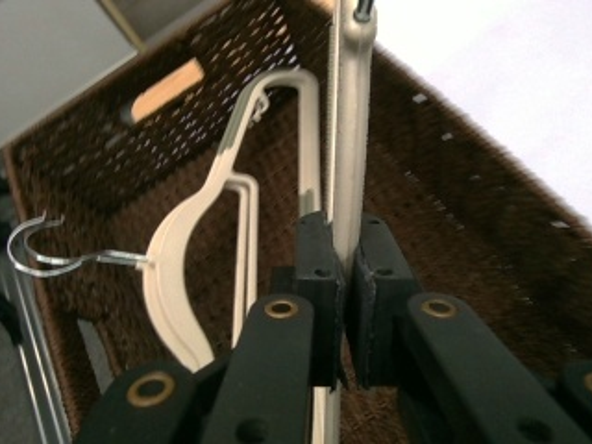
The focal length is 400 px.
Question: If I'm looking through this camera, how far away is the metal hook at (x=49, y=259)? (Unit: centimeters) Tell me briefly.
Answer: Roughly 26 centimeters from the viewpoint.

Question: If I'm looking through this camera, how far away is point (x=541, y=124)? (Unit: centimeters) Tell me briefly.
Answer: Roughly 33 centimeters from the viewpoint.

Question: If I'm looking through this camera, how far away is point (x=237, y=32)? (Unit: centimeters) Tell me briefly.
Answer: Roughly 34 centimeters from the viewpoint.

